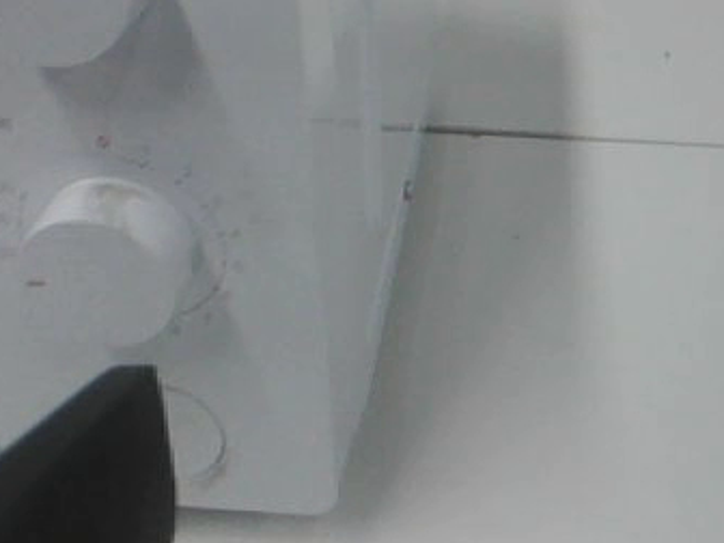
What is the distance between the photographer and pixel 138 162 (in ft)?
0.819

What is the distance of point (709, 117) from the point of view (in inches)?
20.77

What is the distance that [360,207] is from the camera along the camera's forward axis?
12.67 inches

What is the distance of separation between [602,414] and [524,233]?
0.108 meters

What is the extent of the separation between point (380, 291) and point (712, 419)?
0.399 ft

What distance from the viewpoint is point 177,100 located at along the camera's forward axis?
239mm

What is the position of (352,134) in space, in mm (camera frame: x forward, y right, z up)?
(298, -3, 38)

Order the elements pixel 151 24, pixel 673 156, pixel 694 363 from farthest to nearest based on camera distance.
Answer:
pixel 673 156, pixel 694 363, pixel 151 24

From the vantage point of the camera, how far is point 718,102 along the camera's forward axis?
21.24 inches

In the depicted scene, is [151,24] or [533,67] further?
[533,67]

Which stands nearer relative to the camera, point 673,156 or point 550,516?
point 550,516

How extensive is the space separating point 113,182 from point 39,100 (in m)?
0.024

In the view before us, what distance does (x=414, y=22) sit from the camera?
43.2 cm

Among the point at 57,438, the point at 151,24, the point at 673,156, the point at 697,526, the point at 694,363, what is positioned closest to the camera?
the point at 57,438

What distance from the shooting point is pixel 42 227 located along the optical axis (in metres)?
0.244

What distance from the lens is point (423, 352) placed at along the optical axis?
0.391m

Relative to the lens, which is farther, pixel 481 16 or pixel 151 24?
pixel 481 16

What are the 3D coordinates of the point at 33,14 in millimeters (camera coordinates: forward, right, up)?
(216, -64, 51)

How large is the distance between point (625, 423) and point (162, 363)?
16.3 centimetres

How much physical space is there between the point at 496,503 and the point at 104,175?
0.524ft

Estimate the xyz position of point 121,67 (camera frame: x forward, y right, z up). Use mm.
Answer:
(236, -52, 44)

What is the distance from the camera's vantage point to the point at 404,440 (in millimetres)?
356

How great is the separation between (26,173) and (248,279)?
2.20 inches
